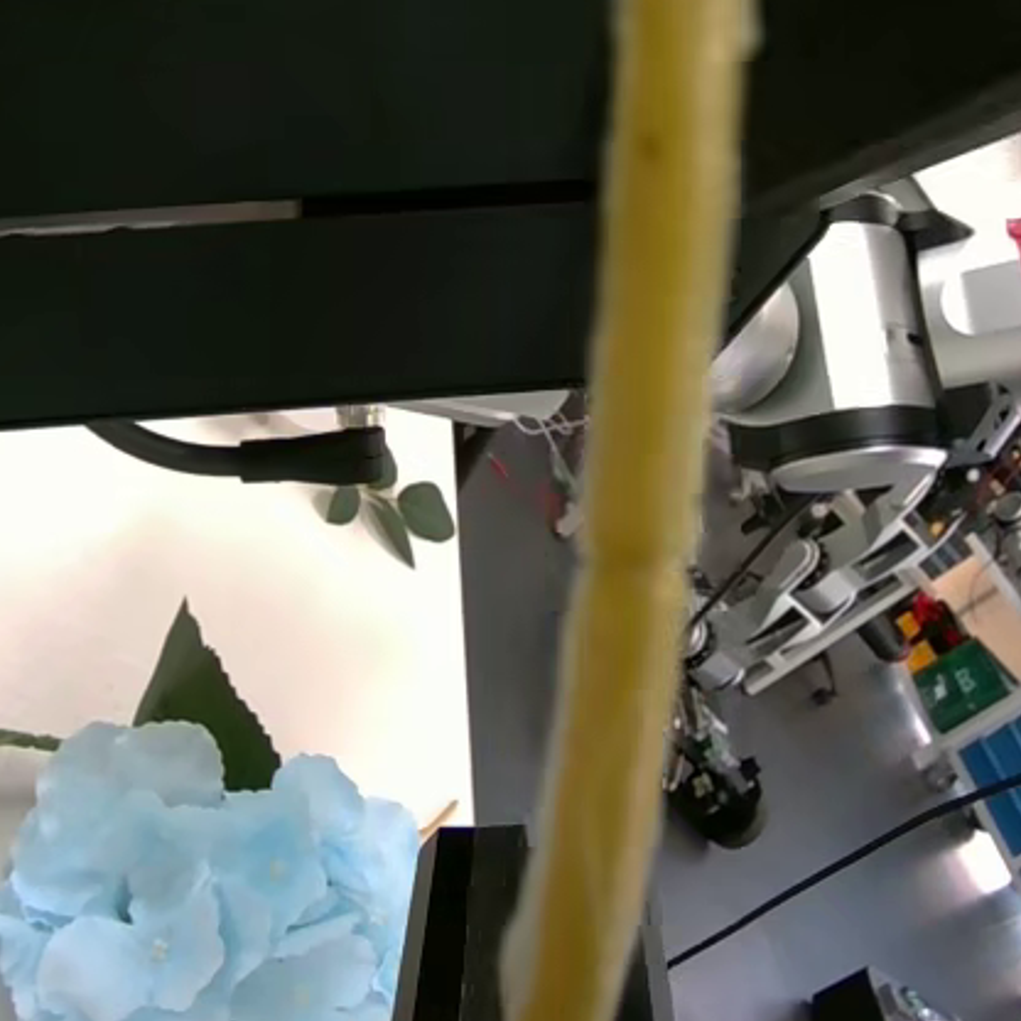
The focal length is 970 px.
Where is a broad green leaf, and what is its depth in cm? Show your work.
Position in the image: (423, 509)
Edge pixels: (413, 484), (437, 541)
Apparent size = sqrt((437 - 413)^2 + (541 - 484)^2) = 62 px
Physical size: about 4.7 cm
Distance from the camera = focal length * physical size / apparent size = 970 * 4.7 / 62 = 73.5 cm
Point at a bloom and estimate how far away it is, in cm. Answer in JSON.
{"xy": [150, 951], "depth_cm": 30.2}
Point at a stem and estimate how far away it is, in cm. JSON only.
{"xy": [11, 737], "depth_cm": 35.3}
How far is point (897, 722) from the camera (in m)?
4.541
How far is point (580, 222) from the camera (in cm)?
9.8
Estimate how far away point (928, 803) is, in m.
4.193
